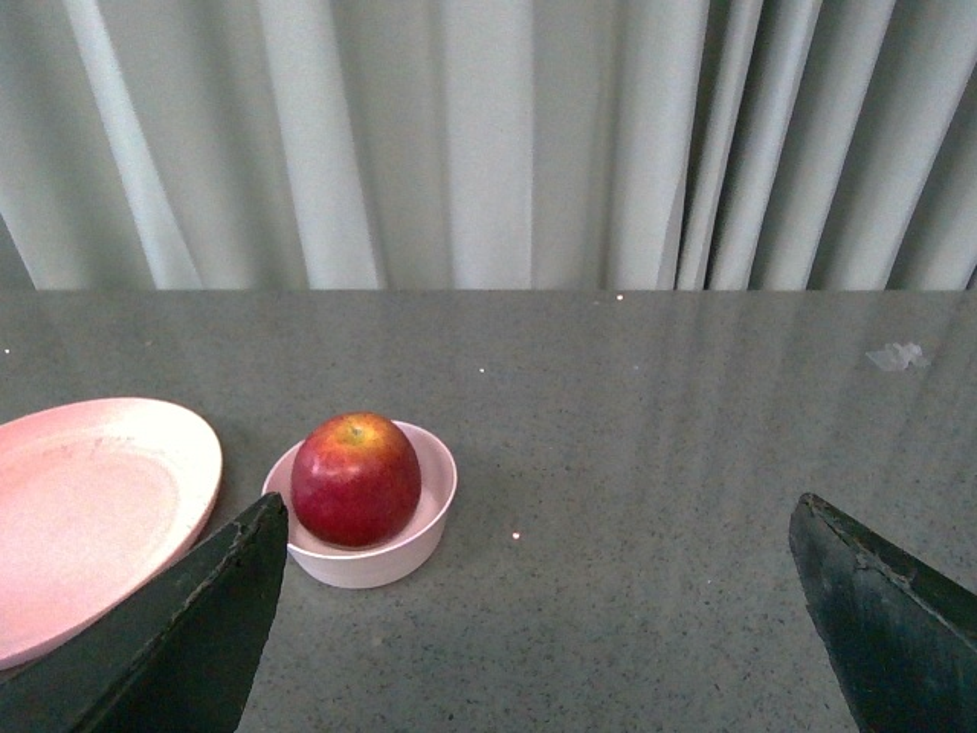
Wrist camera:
- Which one is closer to the fingertips here, the plate @ 92,512 or the bowl @ 431,509?
- The bowl.
- Looking at the gripper, is the apple @ 354,478 off to its left or its right?
- Left.
- How far ahead of your fingertips is the apple @ 354,478, counting only the way the gripper faces?
- Approximately 7.5 inches.
